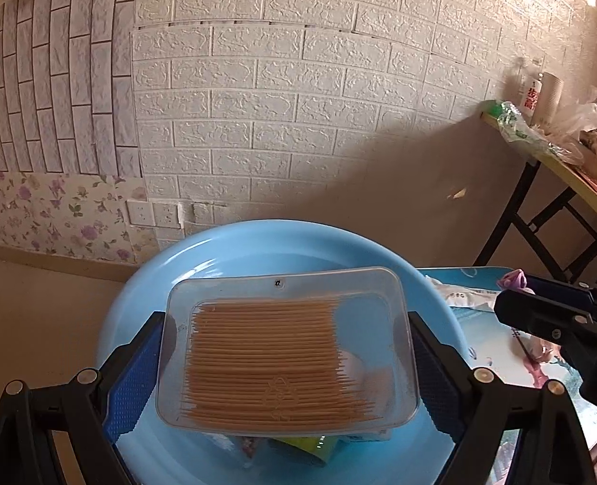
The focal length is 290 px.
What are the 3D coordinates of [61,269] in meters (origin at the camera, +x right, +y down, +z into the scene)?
(-0.960, 0.119, 0.902)

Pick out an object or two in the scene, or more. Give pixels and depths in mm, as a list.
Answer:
- blue basin [438,305]: 212 mm

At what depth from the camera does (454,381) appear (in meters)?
0.069

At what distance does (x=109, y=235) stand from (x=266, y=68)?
714 mm

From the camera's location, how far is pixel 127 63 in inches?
19.79

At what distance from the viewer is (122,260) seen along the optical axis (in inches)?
35.27

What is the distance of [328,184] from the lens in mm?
754

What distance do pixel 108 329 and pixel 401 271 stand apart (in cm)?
23.1

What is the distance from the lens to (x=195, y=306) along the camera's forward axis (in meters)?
0.105

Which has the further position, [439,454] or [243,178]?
[243,178]

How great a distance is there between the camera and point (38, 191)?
68.4 centimetres

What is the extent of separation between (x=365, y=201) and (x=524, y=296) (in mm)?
703

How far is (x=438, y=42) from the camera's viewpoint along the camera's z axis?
51.2 centimetres

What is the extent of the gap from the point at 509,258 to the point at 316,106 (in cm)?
100.7

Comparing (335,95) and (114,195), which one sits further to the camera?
(114,195)

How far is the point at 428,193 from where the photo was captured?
78.4 cm

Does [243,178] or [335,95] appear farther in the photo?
[243,178]

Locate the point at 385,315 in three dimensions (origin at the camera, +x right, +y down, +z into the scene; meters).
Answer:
(0.033, 0.027, 0.103)
